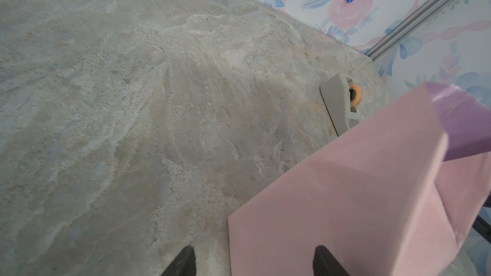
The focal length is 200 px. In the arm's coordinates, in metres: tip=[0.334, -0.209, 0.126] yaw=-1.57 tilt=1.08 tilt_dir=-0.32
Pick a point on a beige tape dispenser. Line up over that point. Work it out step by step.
Beige tape dispenser: pixel (340, 103)
Going straight down, the gripper lands at: (189, 262)
Gap right in the image ≈ 0.240 m
Gap up in the image ≈ 0.248 m
Image right, in the arm's axes = (cos(yaw), sin(yaw)) = (cos(-1.57), sin(-1.57)) = (0.001, -1.000)
Image up, in the arm's axes = (-sin(yaw), cos(yaw)) = (1.000, 0.001)
Move = gap right × image right + gap up × image up = 0.240 × (0.001, -1.000) + 0.248 × (1.000, 0.001) = (0.248, -0.240) m
New position = tip + move = (0.334, -0.209) + (0.248, -0.240) = (0.582, -0.449) m
Distance to move = √(0.248² + (-0.240)²) = 0.345 m
Already lined up (within 0.02 m)? 0.345 ≥ 0.02, so no
